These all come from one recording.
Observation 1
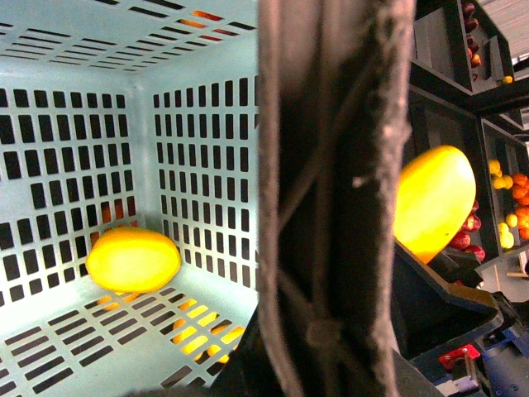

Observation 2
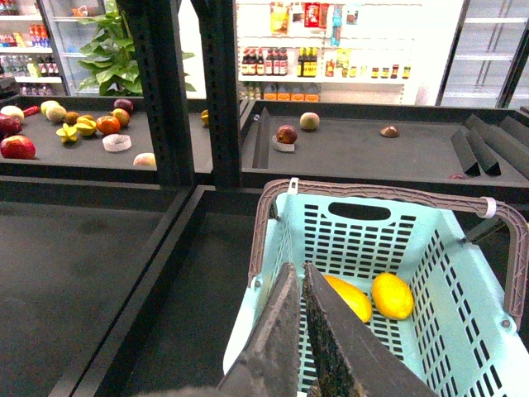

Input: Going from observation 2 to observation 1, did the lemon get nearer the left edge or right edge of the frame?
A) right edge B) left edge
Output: B
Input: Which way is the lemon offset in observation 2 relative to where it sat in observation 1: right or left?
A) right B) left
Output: A
